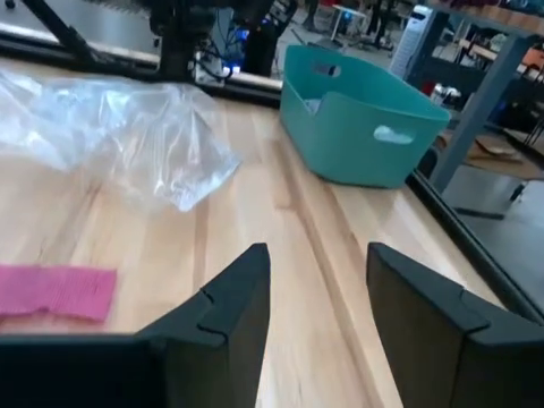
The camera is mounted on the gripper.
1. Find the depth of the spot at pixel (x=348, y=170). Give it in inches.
19.3 in from the camera.
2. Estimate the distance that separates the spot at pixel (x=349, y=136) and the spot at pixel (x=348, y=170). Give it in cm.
Looks like 5.2 cm.
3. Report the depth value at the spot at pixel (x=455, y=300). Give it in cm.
The depth is 6.9 cm.
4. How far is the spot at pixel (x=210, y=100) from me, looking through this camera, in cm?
Around 65.1 cm.
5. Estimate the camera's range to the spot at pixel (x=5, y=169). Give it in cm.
I'd estimate 36.6 cm.
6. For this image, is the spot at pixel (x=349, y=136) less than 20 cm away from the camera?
nope
